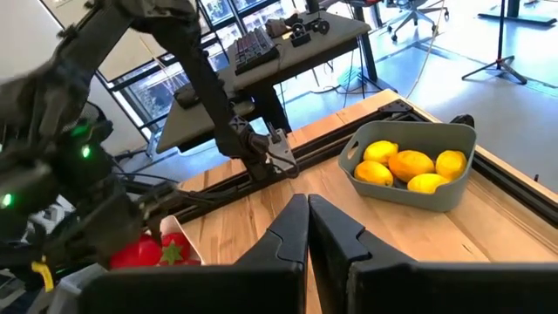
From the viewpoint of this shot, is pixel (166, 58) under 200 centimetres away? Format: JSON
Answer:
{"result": false}
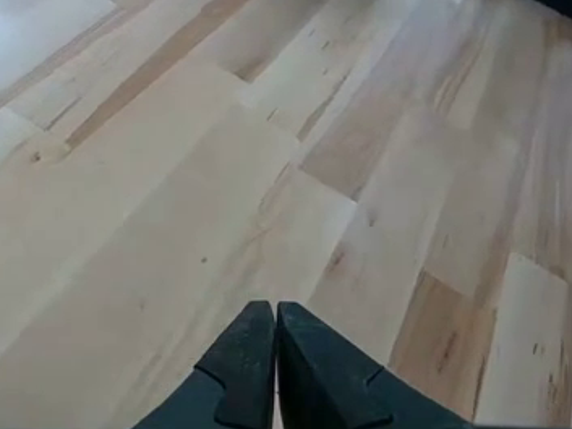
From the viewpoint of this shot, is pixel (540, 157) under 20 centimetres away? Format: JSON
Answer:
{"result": false}
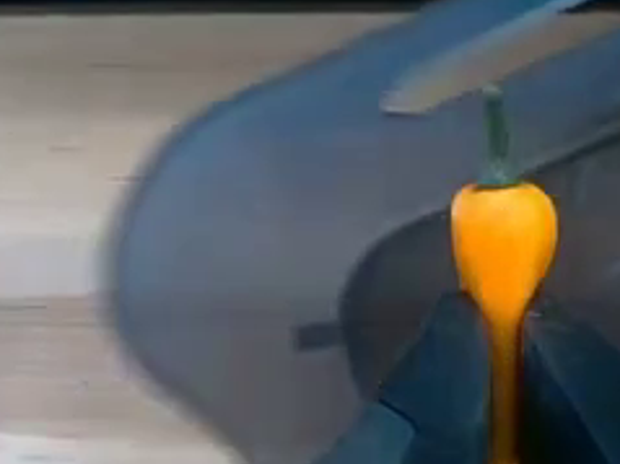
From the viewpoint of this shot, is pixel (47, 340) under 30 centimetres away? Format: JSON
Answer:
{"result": true}
